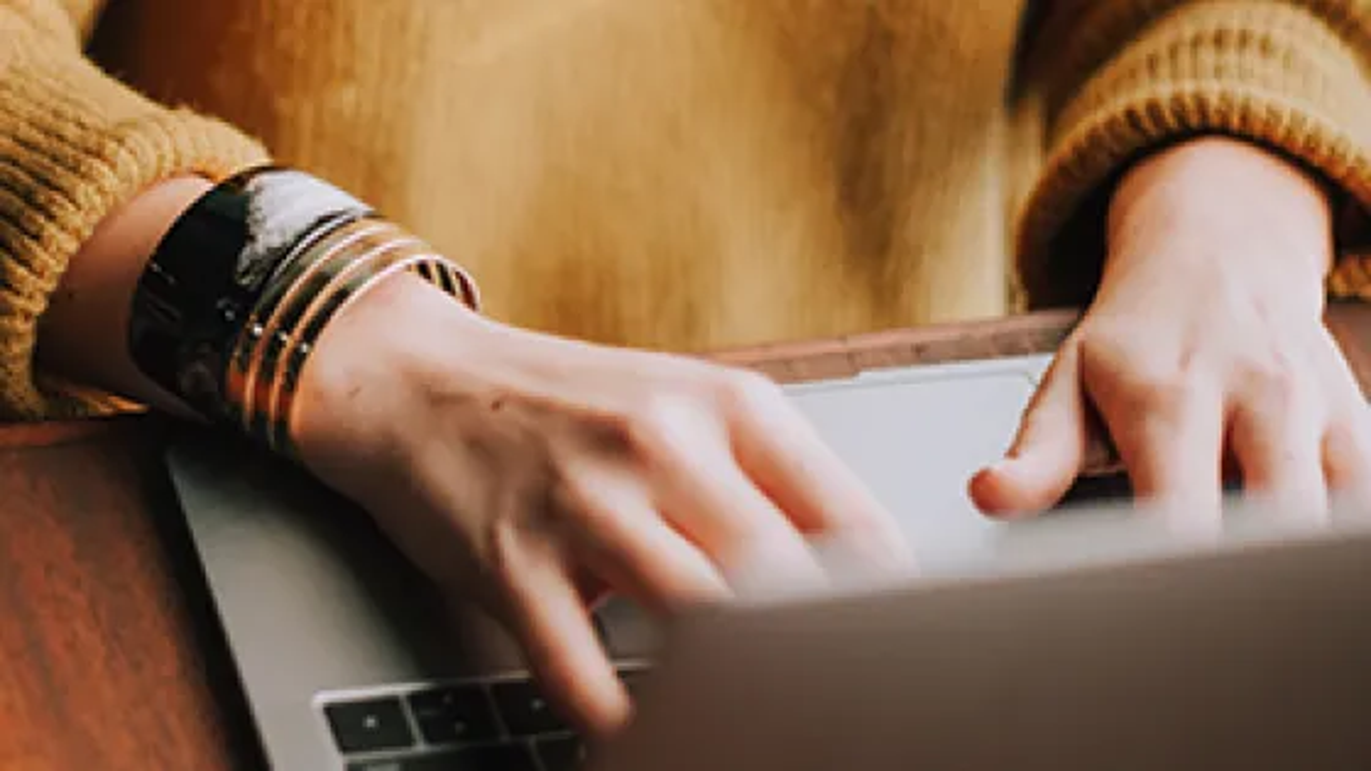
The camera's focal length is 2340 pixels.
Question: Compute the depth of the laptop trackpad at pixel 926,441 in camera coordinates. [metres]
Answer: ~0.53 m

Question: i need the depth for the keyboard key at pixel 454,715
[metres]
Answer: ~0.44 m

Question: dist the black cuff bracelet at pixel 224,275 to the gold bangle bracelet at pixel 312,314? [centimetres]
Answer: ~2 cm

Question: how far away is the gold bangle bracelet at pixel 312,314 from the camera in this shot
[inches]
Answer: ~20 in

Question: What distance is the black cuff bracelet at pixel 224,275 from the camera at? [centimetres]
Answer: ~52 cm

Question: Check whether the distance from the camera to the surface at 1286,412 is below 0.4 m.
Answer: no

